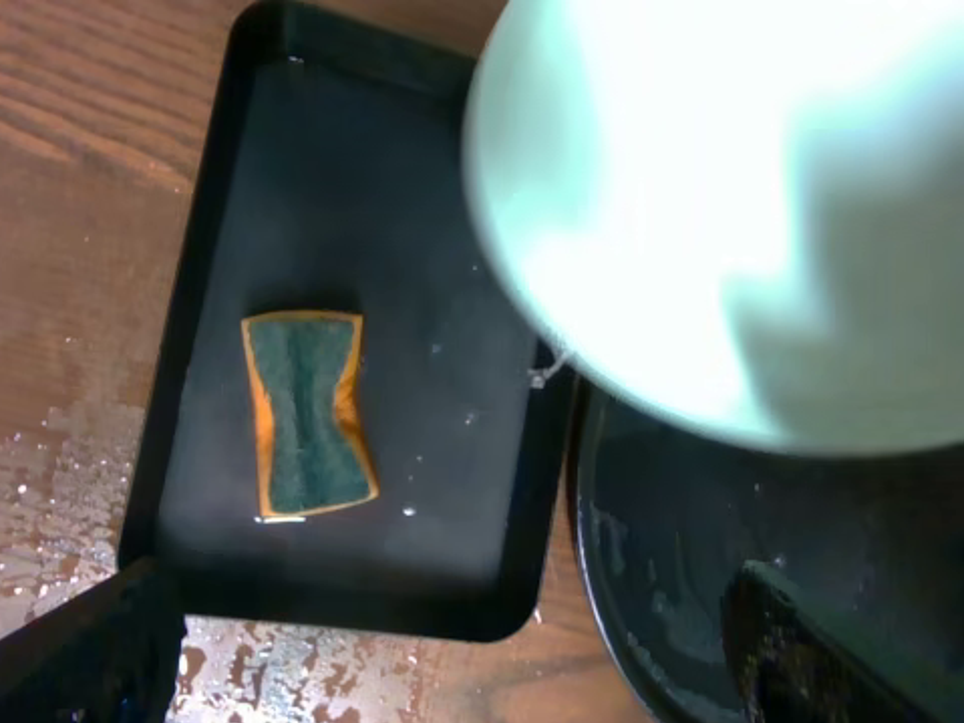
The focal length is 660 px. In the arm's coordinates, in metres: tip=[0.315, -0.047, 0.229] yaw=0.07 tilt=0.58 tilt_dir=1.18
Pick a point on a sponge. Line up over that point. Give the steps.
Sponge: pixel (316, 480)
Spot straight below the gripper: (320, 463)
Offset right in the picture ≈ -0.002 m
Offset up in the picture ≈ -0.008 m
Picture right, in the arm's axes = (cos(yaw), sin(yaw)) = (cos(0.07), sin(0.07)) = (0.998, 0.070)
Picture up, in the arm's axes = (-sin(yaw), cos(yaw)) = (-0.070, 0.998)
Move = offset right × picture right + offset up × picture up = -0.002 × (0.998, 0.070) + (-0.008) × (-0.070, 0.998) = (-0.001, -0.008) m
Target = tip + move = (0.315, -0.047) + (-0.001, -0.008) = (0.314, -0.055) m
Length of the move = √((-0.001)² + (-0.008)²) = 0.008 m
Lined up before moving (within 0.02 m)? 0.008 < 0.02, so yes
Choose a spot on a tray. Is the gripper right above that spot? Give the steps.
Tray: pixel (331, 228)
Spot straight below the gripper: (320, 463)
Offset right in the picture ≈ 0.004 m
Offset up in the picture ≈ 0.114 m
Picture right, in the arm's axes = (cos(yaw), sin(yaw)) = (cos(0.07), sin(0.07)) = (0.998, 0.070)
Picture up, in the arm's axes = (-sin(yaw), cos(yaw)) = (-0.070, 0.998)
Move = offset right × picture right + offset up × picture up = 0.004 × (0.998, 0.070) + 0.114 × (-0.070, 0.998) = (-0.004, 0.114) m
Target = tip + move = (0.315, -0.047) + (-0.004, 0.114) = (0.311, 0.067) m
Length of the move = √((-0.004)² + 0.114²) = 0.114 m
Lined up (within 0.02 m)? 0.114 ≥ 0.02, so no
